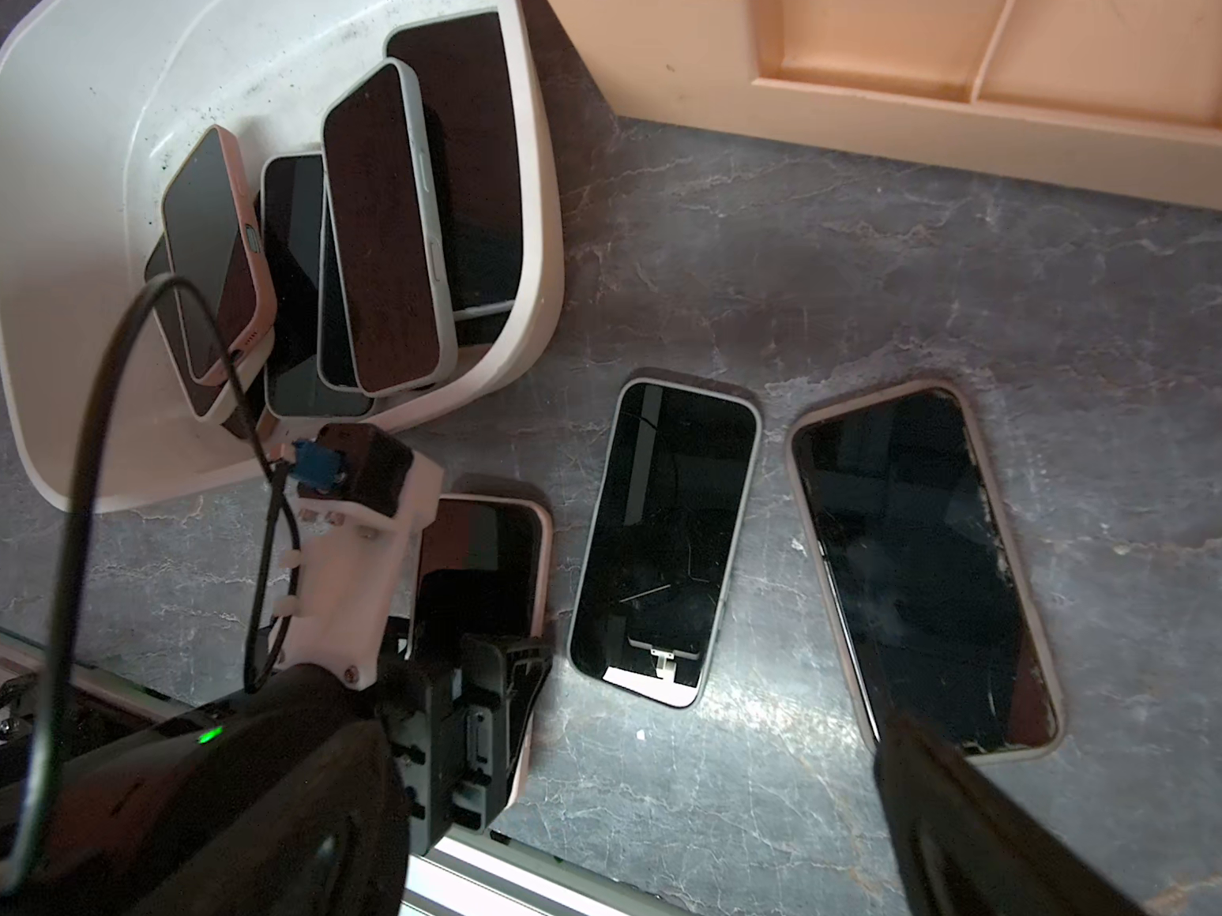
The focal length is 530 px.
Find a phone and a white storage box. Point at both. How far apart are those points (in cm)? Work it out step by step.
Phone: pixel (682, 453), depth ≈ 27.1 cm
White storage box: pixel (119, 72), depth ≈ 33.4 cm
Gap in the image plane ≈ 41.4 cm
Depth gap = 33.4 - 27.1 = 6.3 cm
Distance = √(gap in the image plane² + depth gap²) = √(41.4² + 6.3²) = 41.9 cm
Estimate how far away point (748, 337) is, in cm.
26.6
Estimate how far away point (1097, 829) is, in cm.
22.3
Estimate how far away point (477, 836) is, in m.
0.315
